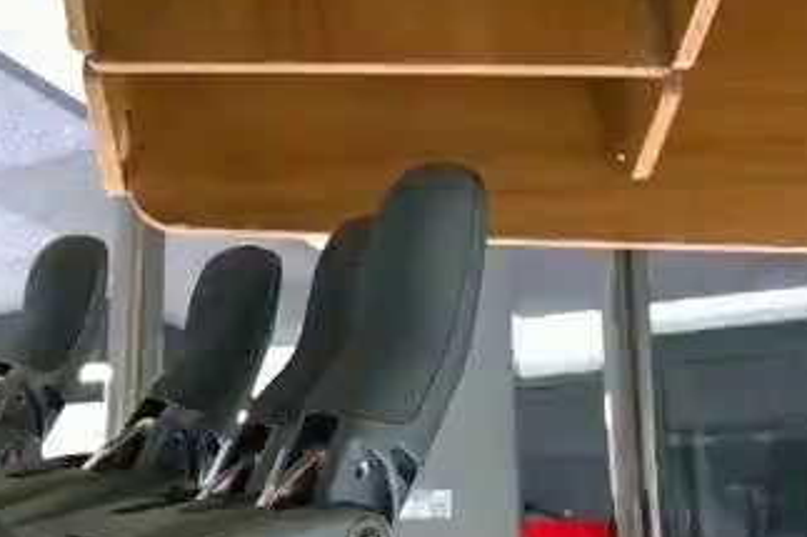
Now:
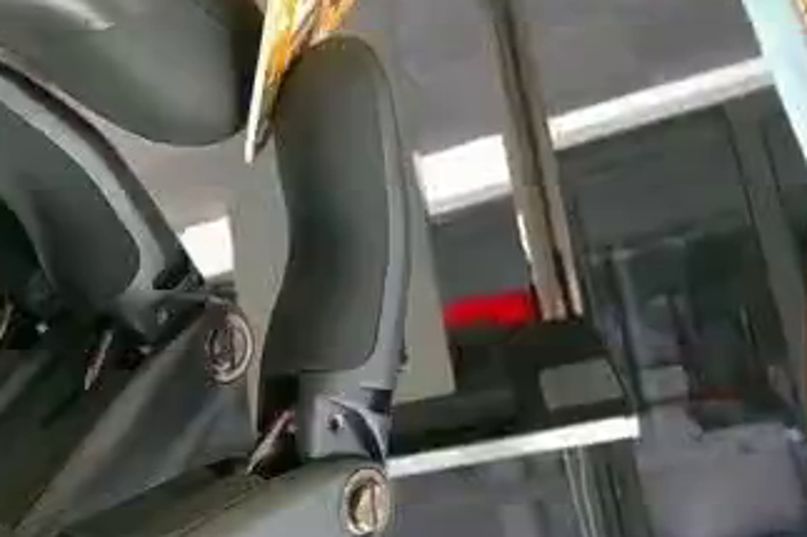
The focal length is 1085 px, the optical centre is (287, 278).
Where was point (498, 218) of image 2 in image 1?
[587, 391]
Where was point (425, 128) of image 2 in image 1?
[526, 296]
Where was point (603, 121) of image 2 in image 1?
[707, 316]
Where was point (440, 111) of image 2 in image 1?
[545, 284]
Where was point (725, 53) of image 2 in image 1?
out of view
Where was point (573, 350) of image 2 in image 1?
out of view
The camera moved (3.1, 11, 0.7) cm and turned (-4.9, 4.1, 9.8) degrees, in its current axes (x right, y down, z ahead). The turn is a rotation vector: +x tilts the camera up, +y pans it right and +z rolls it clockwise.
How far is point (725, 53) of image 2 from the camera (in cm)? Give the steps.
Same point in image 1: out of view, so can't triangulate
Estimated depth ≈ 312.4 cm
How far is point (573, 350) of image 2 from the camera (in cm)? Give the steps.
Same point in image 1: out of view, so can't triangulate
Estimated depth ≈ 114.7 cm
